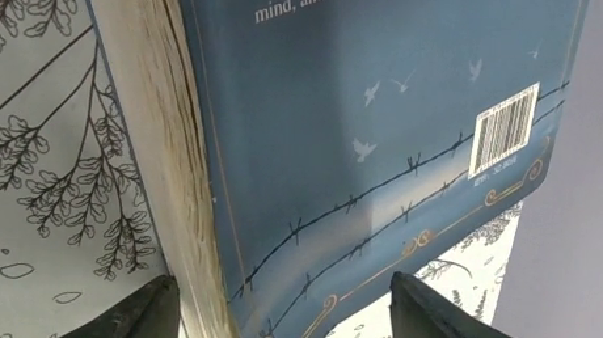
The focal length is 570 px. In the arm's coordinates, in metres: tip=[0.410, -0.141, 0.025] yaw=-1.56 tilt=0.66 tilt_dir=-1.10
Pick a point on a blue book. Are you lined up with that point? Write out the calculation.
Blue book: pixel (340, 29)
Spot straight below the gripper: (282, 283)
Offset right in the picture ≈ 0.012 m
Offset up in the picture ≈ 0.065 m
Picture right, in the arm's axes = (cos(yaw), sin(yaw)) = (cos(-1.56), sin(-1.56)) = (0.011, -1.000)
Picture up, in the arm's axes = (-sin(yaw), cos(yaw)) = (1.000, 0.011)
Move = offset right × picture right + offset up × picture up = 0.012 × (0.011, -1.000) + 0.065 × (1.000, 0.011) = (0.065, -0.011) m
Goal = tip + move = (0.410, -0.141) + (0.065, -0.011) = (0.475, -0.152) m
Distance to move = √(0.065² + (-0.011)²) = 0.066 m
Lined up (within 0.02 m)? 0.066 ≥ 0.02, so no
